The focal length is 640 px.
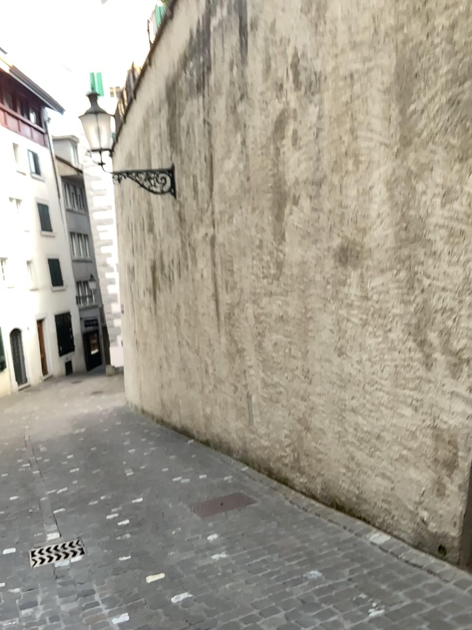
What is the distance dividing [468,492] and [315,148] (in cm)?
240

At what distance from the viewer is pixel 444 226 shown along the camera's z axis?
2.96 m

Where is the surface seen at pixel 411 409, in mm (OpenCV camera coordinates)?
(923, 491, 3349)

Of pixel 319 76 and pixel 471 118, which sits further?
pixel 319 76

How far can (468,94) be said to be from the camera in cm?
273

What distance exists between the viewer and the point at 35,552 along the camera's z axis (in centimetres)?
450

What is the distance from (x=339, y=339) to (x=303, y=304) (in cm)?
58

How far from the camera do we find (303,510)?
15.3 ft

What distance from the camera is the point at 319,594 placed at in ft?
10.1

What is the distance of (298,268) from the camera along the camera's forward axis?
15.3 feet

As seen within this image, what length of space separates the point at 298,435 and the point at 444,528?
6.34 ft

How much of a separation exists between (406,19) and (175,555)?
3.33 m

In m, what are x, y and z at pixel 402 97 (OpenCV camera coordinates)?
(0.85, -1.10, 3.21)

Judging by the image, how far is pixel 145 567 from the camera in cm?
391

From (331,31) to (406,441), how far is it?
251 cm

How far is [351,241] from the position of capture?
3838mm

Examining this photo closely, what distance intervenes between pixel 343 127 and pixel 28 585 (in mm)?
3351

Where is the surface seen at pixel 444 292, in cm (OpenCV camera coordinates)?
(99, -11, 300)

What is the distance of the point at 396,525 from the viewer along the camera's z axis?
3.56m
